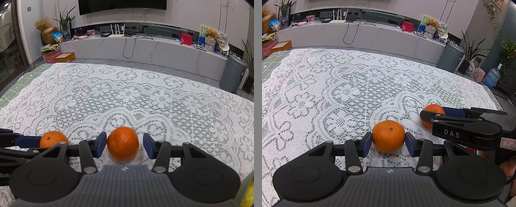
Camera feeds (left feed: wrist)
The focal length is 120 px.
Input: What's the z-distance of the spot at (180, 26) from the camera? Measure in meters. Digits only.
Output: 1.103
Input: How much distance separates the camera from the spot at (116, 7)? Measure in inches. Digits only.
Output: 44.0
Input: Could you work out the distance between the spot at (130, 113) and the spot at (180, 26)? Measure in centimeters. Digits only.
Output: 149.6
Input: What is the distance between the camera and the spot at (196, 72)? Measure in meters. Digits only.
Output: 1.191
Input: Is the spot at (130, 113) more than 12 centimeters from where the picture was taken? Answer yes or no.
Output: yes
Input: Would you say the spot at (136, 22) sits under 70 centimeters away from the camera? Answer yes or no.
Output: no
